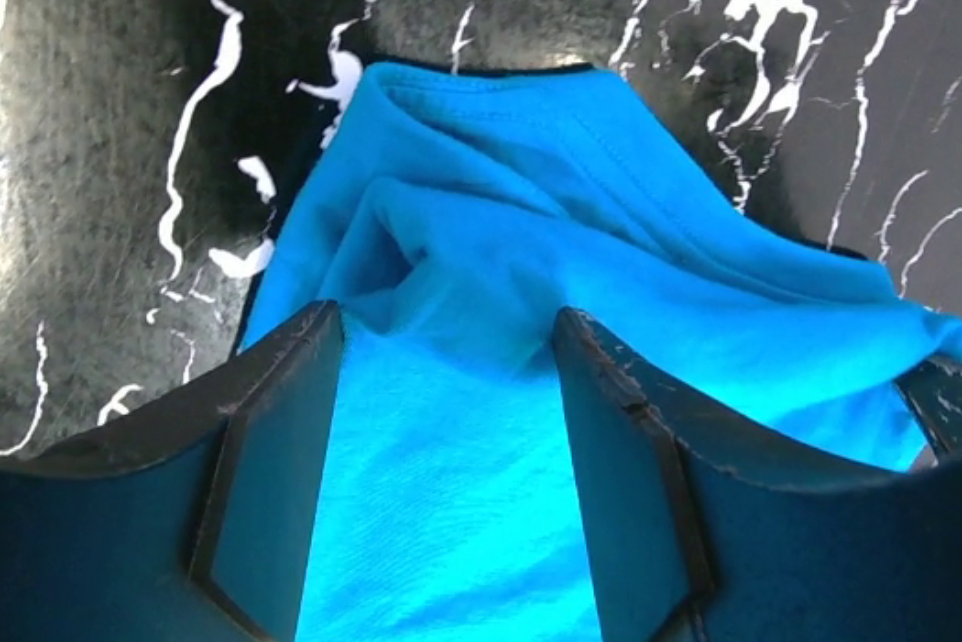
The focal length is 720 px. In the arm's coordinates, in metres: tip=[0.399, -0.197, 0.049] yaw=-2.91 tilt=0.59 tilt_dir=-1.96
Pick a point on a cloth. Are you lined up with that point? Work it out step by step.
Cloth: at (468, 206)
Spot straight below the gripper: (423, 290)
Offset right in the image ~ 0.013 m
Offset up in the image ~ 0.016 m
Image right, in the arm's axes = (cos(yaw), sin(yaw)) = (cos(-2.91), sin(-2.91)) = (-0.973, -0.230)
Image up, in the arm's axes = (-sin(yaw), cos(yaw)) = (0.230, -0.973)
Move = offset right * image right + offset up * image up = 0.013 * (-0.973, -0.230) + 0.016 * (0.230, -0.973) = (-0.009, -0.019) m
Goal = tip + move = (0.399, -0.197) + (-0.009, -0.019) = (0.390, -0.216) m
Distance to move = sqrt((-0.009)**2 + (-0.019)**2) = 0.021 m
Lined up (within 0.02 m)? 0.021 >= 0.02, so no
